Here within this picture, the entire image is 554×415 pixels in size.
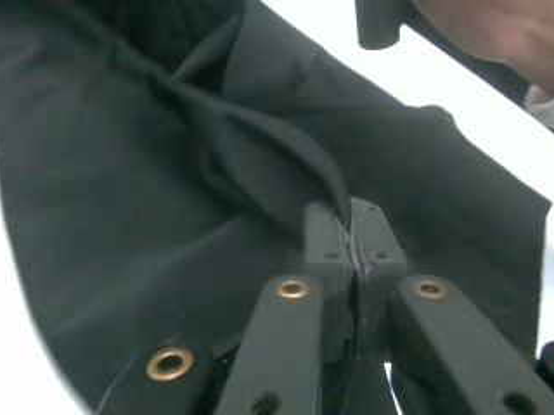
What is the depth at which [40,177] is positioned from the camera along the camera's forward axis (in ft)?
0.577

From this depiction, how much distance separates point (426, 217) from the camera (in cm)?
23.5

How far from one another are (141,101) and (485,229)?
230 millimetres

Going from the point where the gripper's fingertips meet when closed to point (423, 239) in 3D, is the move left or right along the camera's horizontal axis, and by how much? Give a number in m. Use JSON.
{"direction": "right", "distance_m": 0.071}

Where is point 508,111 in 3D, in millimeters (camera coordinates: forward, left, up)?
(380, -245, 102)

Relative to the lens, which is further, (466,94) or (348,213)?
(466,94)

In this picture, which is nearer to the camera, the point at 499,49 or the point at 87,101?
the point at 499,49

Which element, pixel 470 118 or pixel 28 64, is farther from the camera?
pixel 470 118

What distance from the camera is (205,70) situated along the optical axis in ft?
0.795

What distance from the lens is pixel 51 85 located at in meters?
0.206

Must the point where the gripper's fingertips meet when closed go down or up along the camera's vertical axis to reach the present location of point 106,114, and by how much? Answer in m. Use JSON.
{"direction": "up", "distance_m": 0.057}

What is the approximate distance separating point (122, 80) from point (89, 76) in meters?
0.017

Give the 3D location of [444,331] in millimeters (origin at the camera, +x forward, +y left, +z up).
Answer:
(59, -27, -20)

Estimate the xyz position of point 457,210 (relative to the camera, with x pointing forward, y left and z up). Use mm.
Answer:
(245, -122, -2)

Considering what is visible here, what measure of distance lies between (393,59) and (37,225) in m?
0.324

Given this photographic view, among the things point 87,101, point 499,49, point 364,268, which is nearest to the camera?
point 364,268

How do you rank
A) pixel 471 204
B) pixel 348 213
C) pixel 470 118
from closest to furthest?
pixel 348 213, pixel 471 204, pixel 470 118

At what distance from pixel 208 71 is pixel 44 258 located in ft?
0.496

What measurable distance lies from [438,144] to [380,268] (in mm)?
222

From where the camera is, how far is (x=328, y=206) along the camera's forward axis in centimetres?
12.3

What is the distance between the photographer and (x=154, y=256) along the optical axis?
0.168 metres

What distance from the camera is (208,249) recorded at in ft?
0.576

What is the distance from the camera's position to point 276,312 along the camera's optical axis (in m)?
0.067

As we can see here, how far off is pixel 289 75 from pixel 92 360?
22.0 centimetres

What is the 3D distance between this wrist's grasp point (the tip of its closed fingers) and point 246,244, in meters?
0.074

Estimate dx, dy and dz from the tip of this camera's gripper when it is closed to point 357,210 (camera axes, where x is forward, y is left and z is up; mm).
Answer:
(0, -7, 7)

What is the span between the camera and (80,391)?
10.9cm
